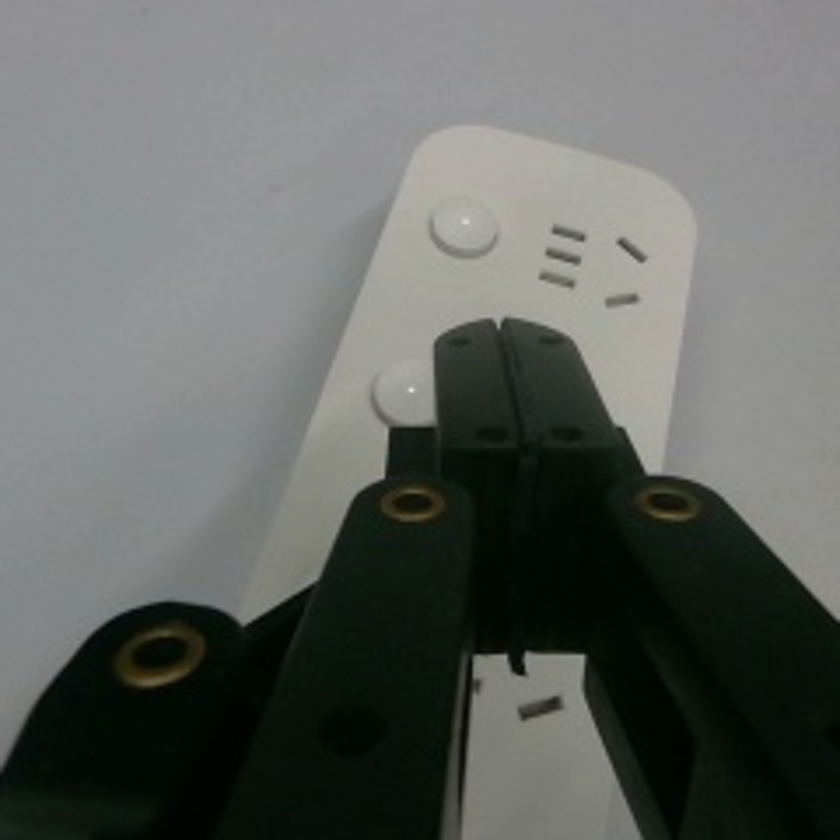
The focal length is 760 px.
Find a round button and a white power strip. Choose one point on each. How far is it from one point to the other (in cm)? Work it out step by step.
Round button: pixel (463, 222), depth ≈ 16.6 cm
White power strip: pixel (540, 236), depth ≈ 16.8 cm
Offset in the image plane ≈ 1.7 cm
Depth offset = 16.8 − 16.6 = 0.2 cm
Total distance = √(offset in the image plane² + depth offset²) = √(1.7² + 0.2²) = 1.7 cm
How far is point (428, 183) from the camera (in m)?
0.171
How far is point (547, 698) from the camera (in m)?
0.129
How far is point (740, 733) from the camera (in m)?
0.051
